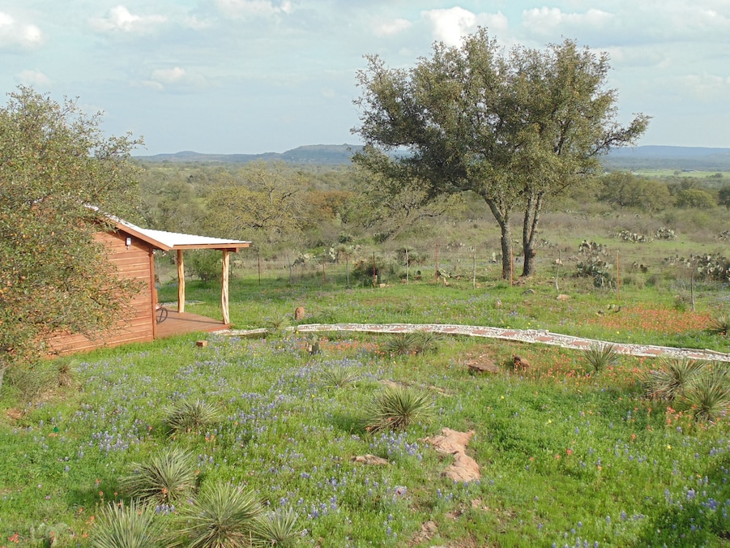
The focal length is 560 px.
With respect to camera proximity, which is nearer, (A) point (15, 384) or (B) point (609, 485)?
(B) point (609, 485)

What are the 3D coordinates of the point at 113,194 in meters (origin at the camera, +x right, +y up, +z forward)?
(-6.95, 2.19, 15.90)

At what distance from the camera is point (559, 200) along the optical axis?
27428 millimetres

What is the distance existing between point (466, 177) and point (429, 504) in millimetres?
17265

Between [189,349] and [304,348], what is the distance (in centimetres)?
288

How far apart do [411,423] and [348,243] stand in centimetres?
3279

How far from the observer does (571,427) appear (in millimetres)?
8455

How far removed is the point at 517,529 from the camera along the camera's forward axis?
6.05 m

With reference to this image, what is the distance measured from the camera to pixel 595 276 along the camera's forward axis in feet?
73.2

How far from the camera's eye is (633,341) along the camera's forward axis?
13.7 meters

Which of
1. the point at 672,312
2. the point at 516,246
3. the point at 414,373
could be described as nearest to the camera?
the point at 414,373

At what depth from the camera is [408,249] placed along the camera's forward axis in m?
33.5

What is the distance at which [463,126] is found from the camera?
820 inches

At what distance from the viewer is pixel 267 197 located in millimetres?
40988

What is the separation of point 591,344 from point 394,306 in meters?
7.80

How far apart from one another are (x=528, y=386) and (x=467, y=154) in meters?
12.2

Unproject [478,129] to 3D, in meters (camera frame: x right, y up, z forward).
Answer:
(4.32, 5.50, 20.87)

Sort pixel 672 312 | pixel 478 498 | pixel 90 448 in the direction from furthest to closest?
pixel 672 312
pixel 90 448
pixel 478 498

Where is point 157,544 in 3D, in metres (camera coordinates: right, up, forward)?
(-2.04, -2.67, 5.63)

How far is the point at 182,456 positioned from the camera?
7.17m

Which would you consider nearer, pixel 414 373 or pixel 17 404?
pixel 17 404

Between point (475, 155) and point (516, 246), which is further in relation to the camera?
point (516, 246)

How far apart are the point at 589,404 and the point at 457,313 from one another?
25.9 feet
